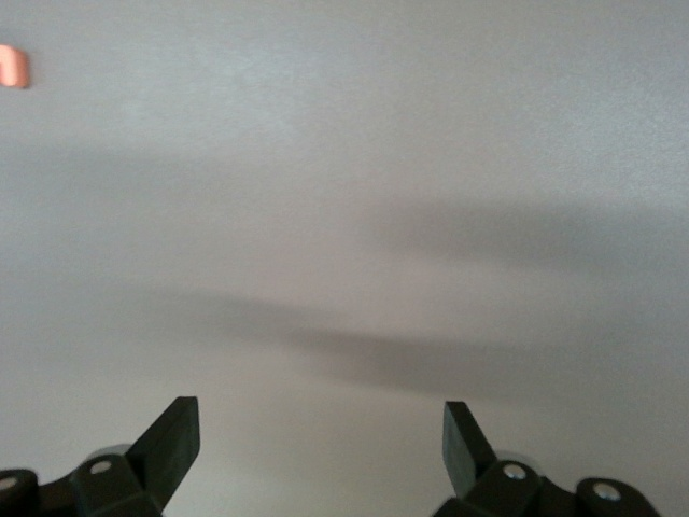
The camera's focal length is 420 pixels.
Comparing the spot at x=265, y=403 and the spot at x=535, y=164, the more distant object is the spot at x=265, y=403.
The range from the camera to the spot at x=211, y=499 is 29.1 centimetres.
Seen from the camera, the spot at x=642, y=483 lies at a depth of 25.3 centimetres.
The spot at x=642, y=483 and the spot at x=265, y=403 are 23.7 centimetres apart.
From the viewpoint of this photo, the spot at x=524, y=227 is 22.3 centimetres away.
